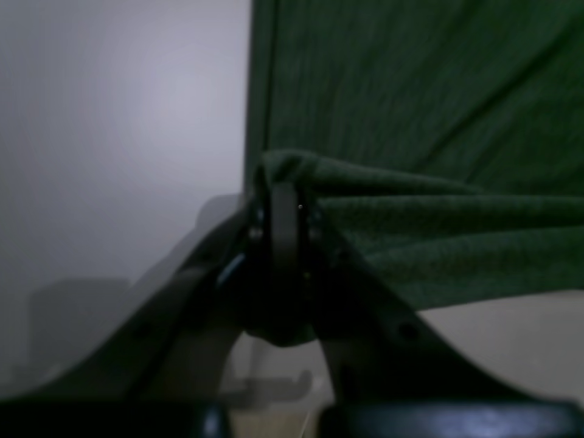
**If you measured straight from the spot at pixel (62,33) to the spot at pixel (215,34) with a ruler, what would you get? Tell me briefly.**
About 7.7 cm apart.

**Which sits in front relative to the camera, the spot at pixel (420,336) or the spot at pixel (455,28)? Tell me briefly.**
I'd say the spot at pixel (420,336).

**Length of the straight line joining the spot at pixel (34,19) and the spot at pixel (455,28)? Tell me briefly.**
Roughly 21.9 cm.

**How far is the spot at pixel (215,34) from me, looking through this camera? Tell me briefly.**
It's about 16.8 cm away.

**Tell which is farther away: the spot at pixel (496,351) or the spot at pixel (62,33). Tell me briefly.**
That's the spot at pixel (496,351).

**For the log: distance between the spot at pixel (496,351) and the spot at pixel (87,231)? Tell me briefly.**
Just about 23.6 cm.

